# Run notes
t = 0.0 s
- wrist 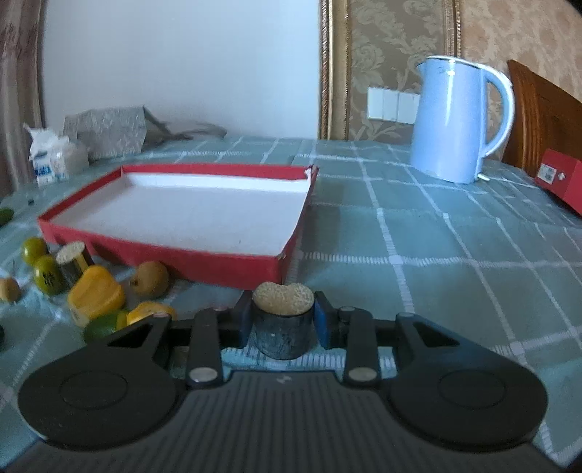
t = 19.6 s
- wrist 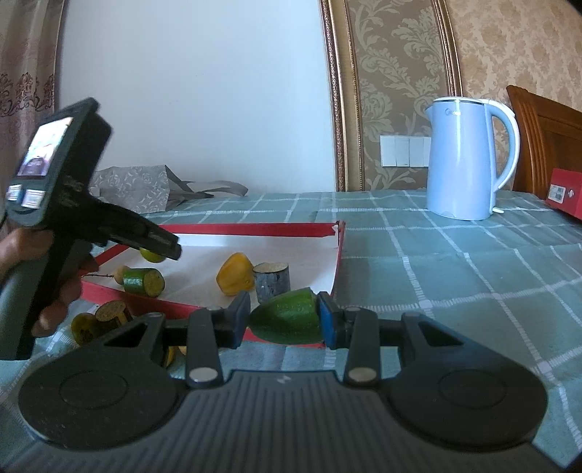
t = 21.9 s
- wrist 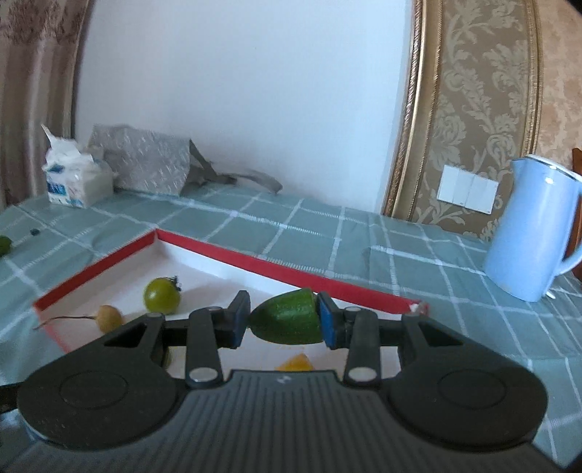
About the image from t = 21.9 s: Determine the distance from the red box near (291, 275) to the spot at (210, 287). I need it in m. 0.087
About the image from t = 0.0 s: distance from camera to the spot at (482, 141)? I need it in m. 0.383
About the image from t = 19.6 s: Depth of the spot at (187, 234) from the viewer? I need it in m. 0.414
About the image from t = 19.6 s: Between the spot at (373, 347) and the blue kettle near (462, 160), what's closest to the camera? spot at (373, 347)
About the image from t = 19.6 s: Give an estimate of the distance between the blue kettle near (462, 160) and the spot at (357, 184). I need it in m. 0.356
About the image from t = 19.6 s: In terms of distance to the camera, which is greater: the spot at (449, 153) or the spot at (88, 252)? spot at (449, 153)
